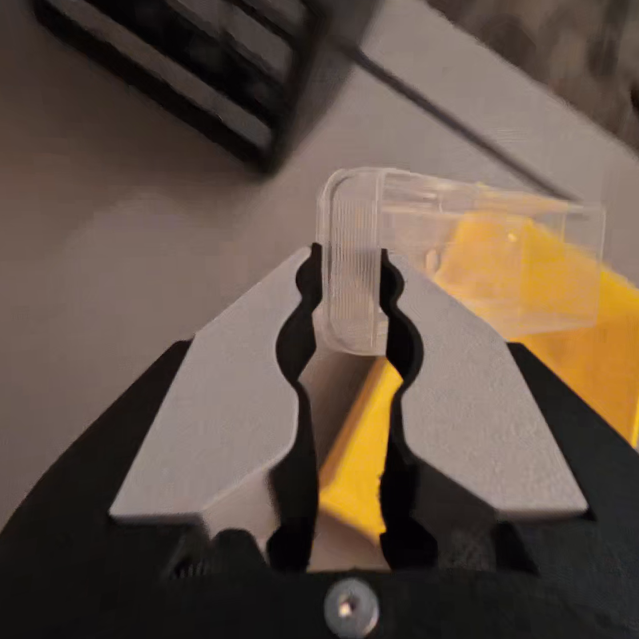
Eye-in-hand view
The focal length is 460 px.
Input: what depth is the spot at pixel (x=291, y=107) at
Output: 0.359 metres.
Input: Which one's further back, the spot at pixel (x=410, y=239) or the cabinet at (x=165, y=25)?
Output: The cabinet at (x=165, y=25).
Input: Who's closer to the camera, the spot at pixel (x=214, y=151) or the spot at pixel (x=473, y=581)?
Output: The spot at pixel (x=473, y=581).
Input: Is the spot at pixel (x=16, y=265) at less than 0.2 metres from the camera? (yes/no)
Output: No.
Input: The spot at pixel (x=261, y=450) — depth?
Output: 0.075 metres.
